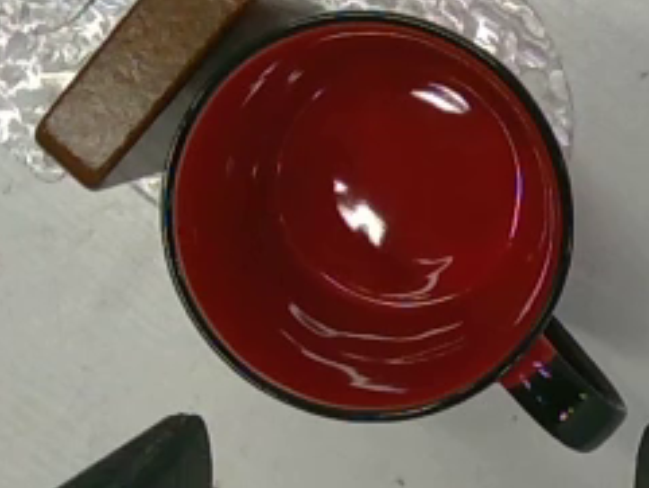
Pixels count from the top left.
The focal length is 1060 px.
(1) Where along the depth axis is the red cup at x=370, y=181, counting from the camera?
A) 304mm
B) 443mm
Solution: A)
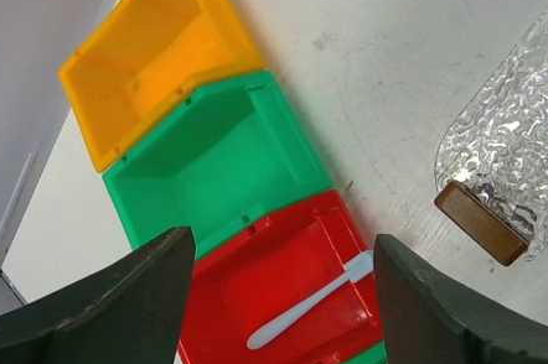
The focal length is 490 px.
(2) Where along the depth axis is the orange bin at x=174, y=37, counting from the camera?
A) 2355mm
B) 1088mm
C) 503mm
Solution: C)
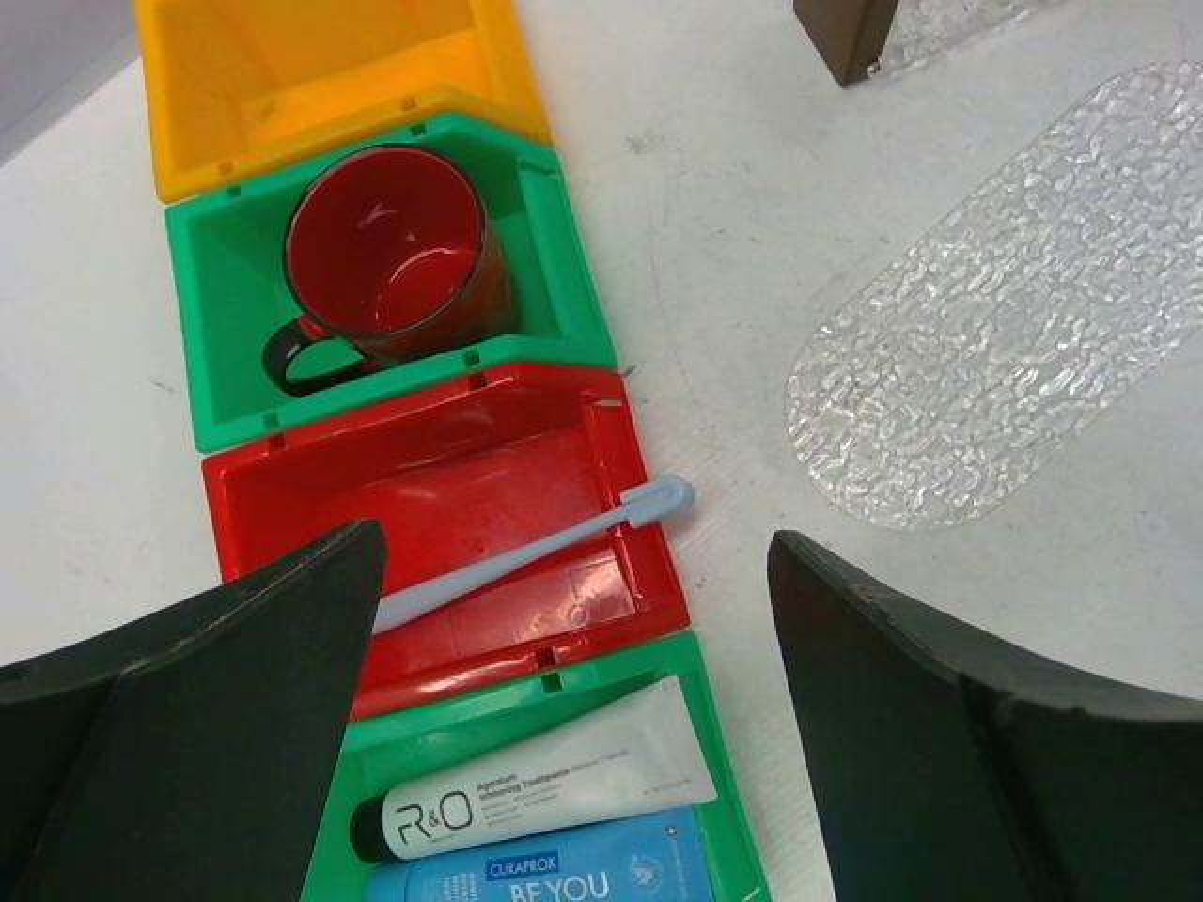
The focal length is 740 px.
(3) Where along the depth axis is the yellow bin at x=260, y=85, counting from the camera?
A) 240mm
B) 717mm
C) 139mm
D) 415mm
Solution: D)
